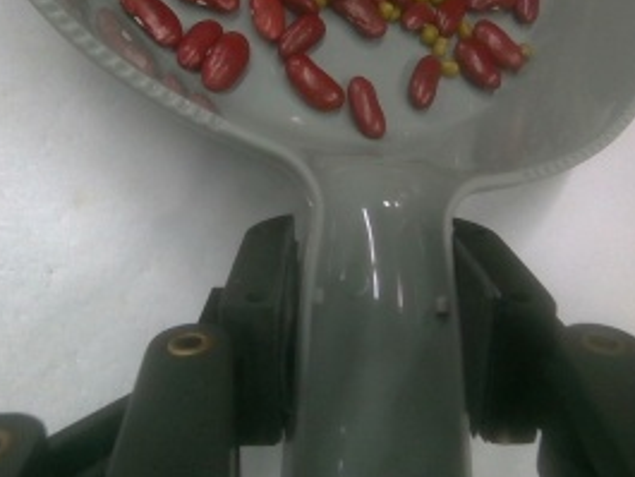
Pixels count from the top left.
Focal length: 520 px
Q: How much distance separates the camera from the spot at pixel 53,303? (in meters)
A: Roughly 0.104 m.
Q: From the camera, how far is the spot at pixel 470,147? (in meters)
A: The spot at pixel 470,147 sits about 0.123 m away.
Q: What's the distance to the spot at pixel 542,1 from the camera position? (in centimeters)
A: The depth is 15.9 cm.
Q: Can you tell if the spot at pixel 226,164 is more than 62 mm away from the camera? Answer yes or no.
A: Yes
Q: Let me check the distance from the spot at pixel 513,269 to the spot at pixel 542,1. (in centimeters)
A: 11.6 cm or so.
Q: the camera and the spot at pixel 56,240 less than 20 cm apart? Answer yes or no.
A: Yes
